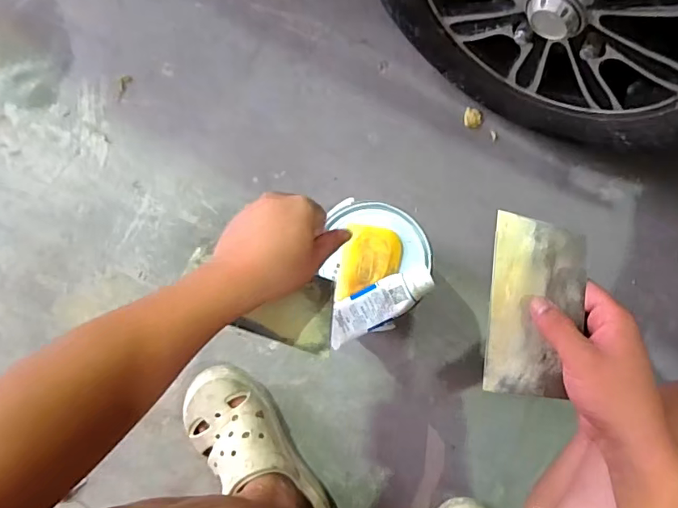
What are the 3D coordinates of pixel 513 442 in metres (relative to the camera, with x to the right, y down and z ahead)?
(0.266, 0.287, 0.718)

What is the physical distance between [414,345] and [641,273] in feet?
1.210

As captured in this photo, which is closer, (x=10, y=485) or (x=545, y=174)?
(x=10, y=485)

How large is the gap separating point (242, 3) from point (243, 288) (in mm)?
547

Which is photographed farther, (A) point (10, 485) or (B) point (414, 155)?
(B) point (414, 155)

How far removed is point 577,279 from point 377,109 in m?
0.465

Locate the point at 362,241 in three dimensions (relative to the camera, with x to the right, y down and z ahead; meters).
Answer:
(0.030, -0.013, 0.598)

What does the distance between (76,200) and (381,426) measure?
1.794 feet

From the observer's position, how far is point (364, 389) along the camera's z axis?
737 millimetres

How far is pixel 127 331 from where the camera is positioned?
0.329m

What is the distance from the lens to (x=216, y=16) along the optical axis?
78.1 cm

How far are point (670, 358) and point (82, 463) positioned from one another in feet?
2.561

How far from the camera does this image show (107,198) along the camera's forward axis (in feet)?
2.491

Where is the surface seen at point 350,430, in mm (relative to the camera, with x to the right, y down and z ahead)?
(19, 266, 734)

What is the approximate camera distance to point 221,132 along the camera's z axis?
2.520ft

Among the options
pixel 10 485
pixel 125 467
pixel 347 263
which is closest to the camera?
pixel 10 485

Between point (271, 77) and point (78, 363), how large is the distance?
57.2 centimetres

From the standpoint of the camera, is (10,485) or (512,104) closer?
(10,485)

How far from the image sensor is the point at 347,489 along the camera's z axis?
72.3 centimetres

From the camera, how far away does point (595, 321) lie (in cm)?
37.3

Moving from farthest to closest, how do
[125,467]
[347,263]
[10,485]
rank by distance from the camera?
[125,467]
[347,263]
[10,485]

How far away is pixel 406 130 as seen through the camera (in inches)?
30.35

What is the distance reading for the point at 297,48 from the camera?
2.544 ft
